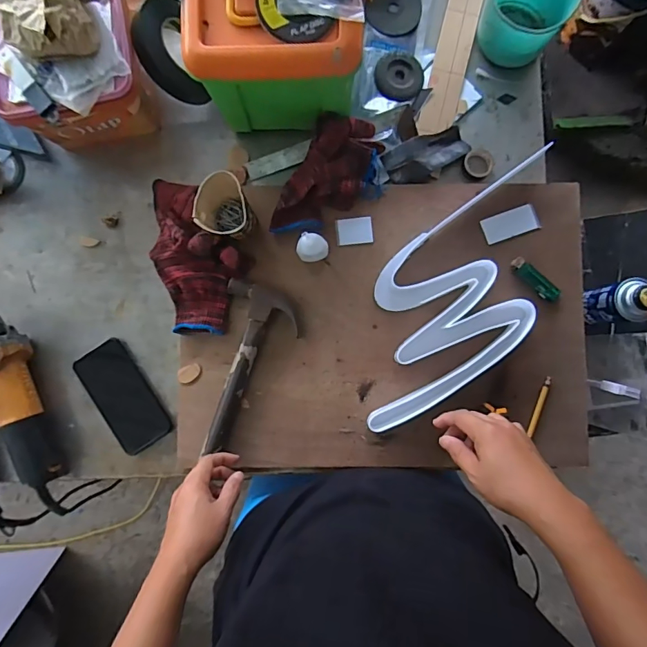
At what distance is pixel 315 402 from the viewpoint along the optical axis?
666 mm

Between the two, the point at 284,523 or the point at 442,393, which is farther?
the point at 442,393

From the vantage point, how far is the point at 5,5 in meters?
0.562

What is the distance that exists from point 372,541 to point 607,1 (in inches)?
54.85

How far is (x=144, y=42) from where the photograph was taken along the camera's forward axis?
62.4 centimetres

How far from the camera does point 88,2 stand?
0.585 meters

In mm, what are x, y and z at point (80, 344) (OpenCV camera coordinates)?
(-366, 33, 703)

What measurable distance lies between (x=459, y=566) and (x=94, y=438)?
1.838 ft

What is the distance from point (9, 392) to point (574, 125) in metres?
1.451

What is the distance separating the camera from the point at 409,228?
0.671 m

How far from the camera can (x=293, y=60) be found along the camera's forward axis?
51.7 centimetres

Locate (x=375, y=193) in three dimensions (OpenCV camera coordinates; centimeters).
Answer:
(7.9, -19.5, 67.9)

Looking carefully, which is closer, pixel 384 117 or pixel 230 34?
pixel 230 34

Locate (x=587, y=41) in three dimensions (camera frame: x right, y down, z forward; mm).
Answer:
(736, -782, 1229)

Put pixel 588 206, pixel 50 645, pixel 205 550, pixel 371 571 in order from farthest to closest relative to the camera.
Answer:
pixel 588 206
pixel 50 645
pixel 205 550
pixel 371 571

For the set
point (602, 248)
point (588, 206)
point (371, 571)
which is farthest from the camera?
point (588, 206)

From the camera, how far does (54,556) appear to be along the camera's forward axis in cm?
135.7

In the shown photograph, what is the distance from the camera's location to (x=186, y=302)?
26.42 inches

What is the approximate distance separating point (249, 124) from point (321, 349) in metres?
0.348

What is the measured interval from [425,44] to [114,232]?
564mm

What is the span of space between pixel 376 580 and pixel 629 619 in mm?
209

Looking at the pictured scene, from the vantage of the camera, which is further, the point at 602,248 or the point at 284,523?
the point at 602,248

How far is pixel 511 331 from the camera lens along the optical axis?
2.067 ft
